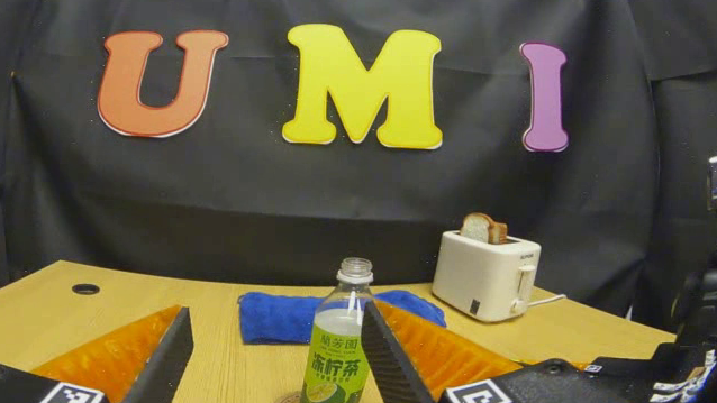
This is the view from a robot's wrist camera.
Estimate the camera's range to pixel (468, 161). 72.3 centimeters
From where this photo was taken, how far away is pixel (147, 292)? 51.8 centimeters
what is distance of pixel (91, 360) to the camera 8.0 centimeters
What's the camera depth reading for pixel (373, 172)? 68.2 centimeters
